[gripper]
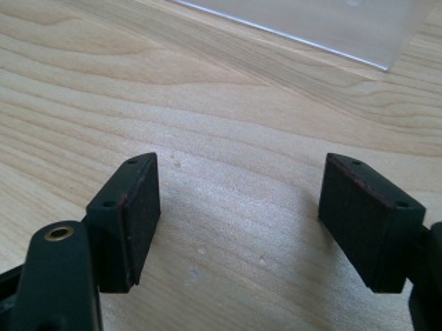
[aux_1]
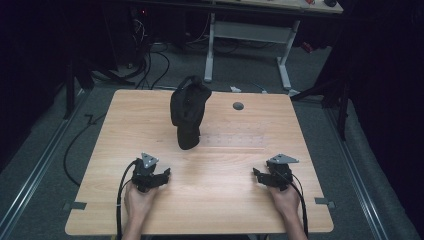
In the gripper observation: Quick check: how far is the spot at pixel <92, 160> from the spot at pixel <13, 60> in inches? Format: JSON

{"answer_in": 3}

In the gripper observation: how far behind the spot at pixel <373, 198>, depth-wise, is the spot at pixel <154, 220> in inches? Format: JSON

{"answer_in": 1}

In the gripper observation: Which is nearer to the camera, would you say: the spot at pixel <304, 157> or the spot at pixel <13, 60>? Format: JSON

{"answer": "spot at pixel <304, 157>"}

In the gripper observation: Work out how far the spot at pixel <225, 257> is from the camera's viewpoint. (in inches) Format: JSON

{"answer_in": 4}

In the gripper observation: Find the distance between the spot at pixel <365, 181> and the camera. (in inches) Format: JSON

{"answer_in": 3}

